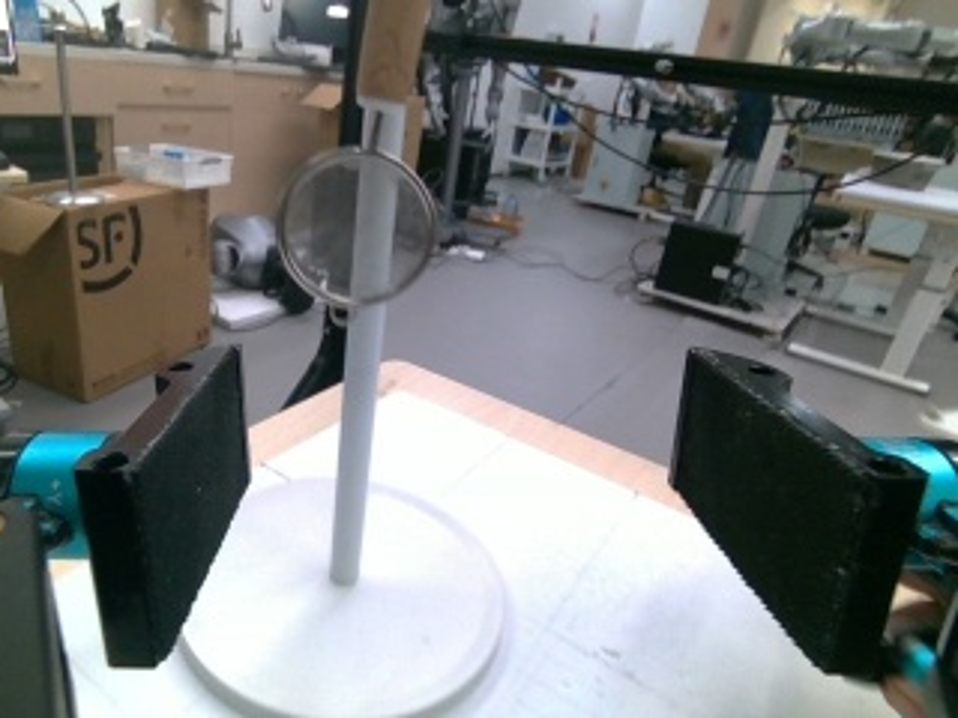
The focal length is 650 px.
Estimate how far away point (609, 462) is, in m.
0.62
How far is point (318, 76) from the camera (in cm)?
321.6
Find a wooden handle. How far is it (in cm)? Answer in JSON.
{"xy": [381, 82], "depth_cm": 24.6}
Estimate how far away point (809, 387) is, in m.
2.40
